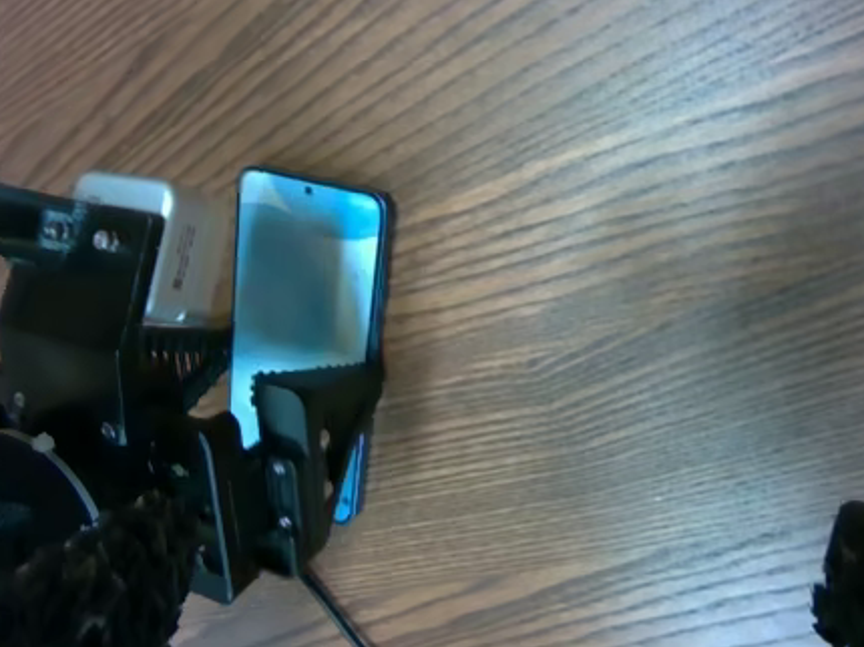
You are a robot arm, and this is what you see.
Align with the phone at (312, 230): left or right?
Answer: left
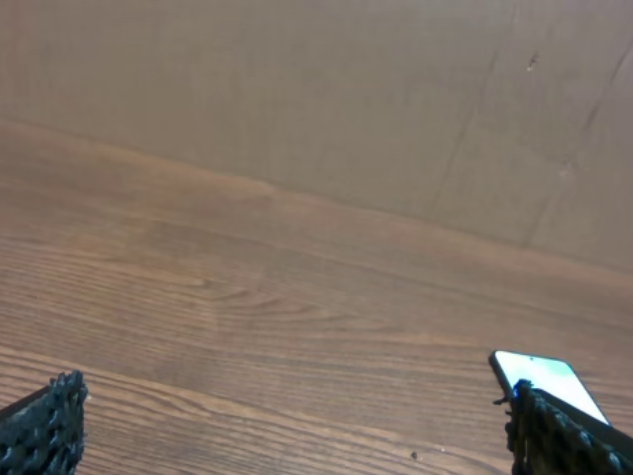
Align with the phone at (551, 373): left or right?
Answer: right
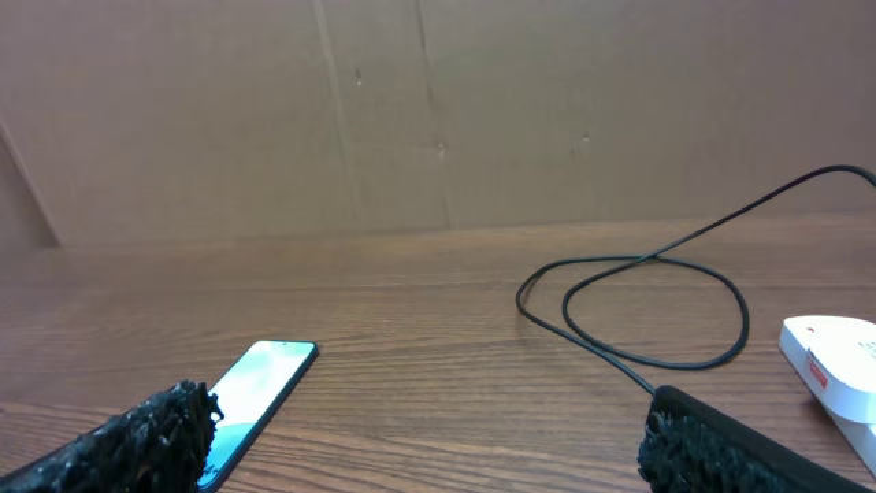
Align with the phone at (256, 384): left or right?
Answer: left
